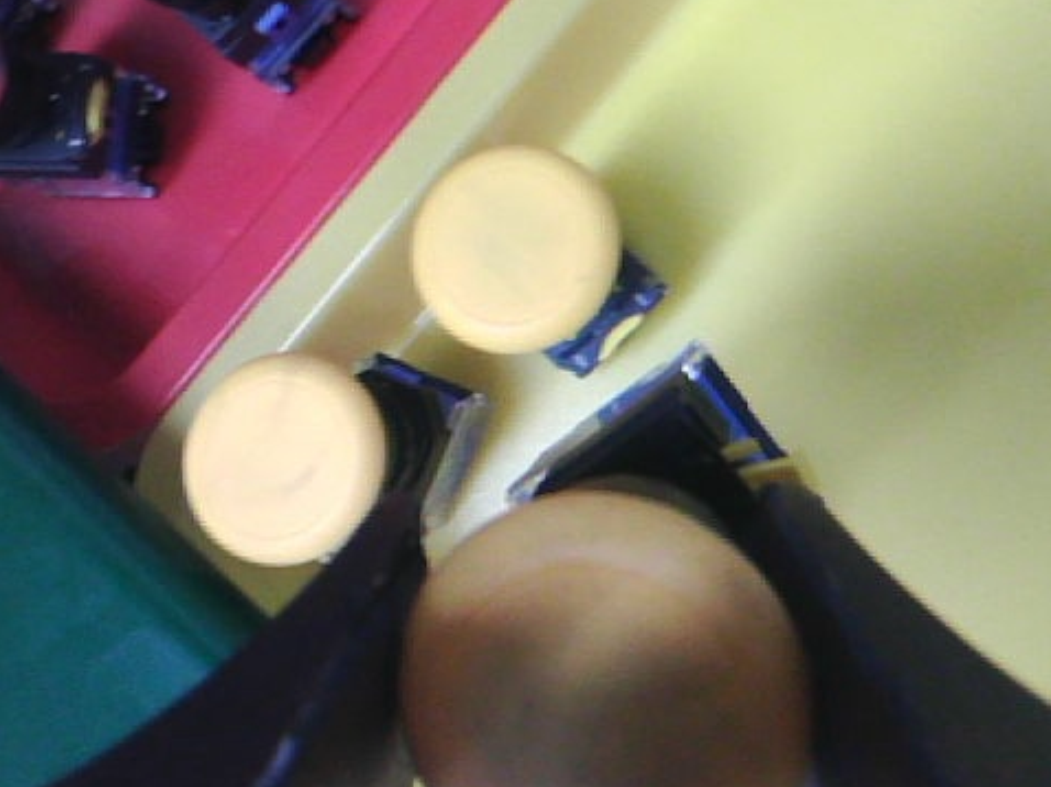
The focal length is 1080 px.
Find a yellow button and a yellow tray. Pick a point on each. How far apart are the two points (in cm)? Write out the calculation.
Yellow button: pixel (289, 440), depth ≈ 19.8 cm
Yellow tray: pixel (913, 60), depth ≈ 26.0 cm
Difference in the image plane ≈ 15.6 cm
Depth difference = 26.0 − 19.8 = 6.2 cm
Straight-line distance = √(difference in the image plane² + depth difference²) = √(15.6² + 6.2²) = 16.8 cm
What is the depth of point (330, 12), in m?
0.272
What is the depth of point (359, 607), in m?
0.088
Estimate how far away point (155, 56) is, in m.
0.295
